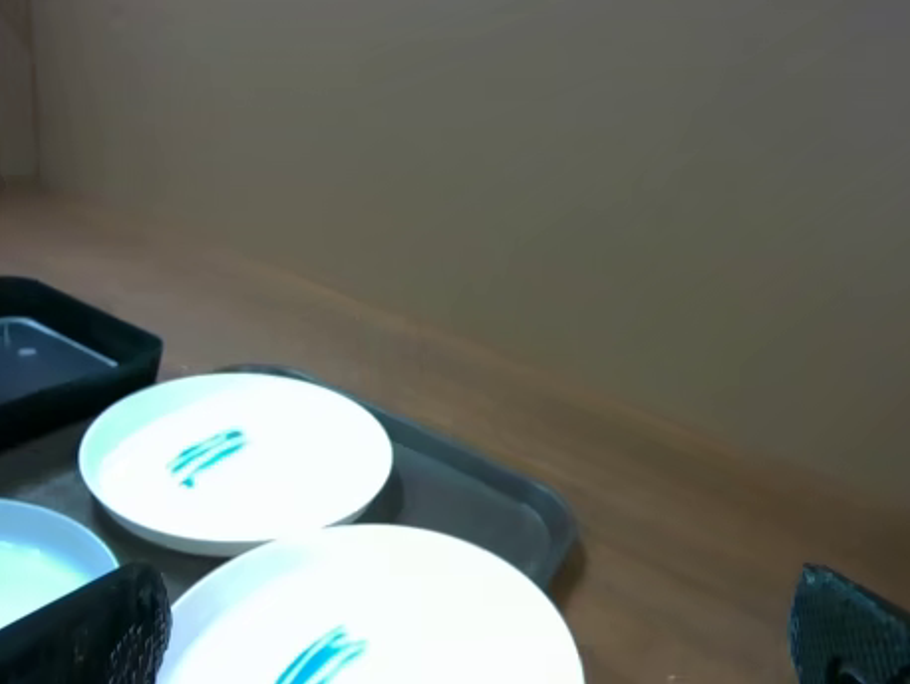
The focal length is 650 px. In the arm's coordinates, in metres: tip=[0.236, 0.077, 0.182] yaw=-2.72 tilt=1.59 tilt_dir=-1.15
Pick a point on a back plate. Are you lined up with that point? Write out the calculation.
Back plate: pixel (237, 462)
Where the gripper would land if lowered vertically: below the image
Gap right in the image ~ -0.122 m
Gap up in the image ~ 0.281 m
Image right, in the arm's axes = (cos(yaw), sin(yaw)) = (cos(-2.72), sin(-2.72)) = (-0.912, -0.409)
Image up, in the arm's axes = (-sin(yaw), cos(yaw)) = (0.409, -0.912)
Move = gap right * image right + gap up * image up = -0.122 * (-0.912, -0.409) + 0.281 * (0.409, -0.912) = (0.226, -0.206) m
New position = tip + move = (0.236, 0.077) + (0.226, -0.206) = (0.462, -0.129) m
Distance to move = sqrt(0.226**2 + (-0.206)**2) = 0.306 m
Lined up (within 0.02 m)? 0.306 >= 0.02, so no
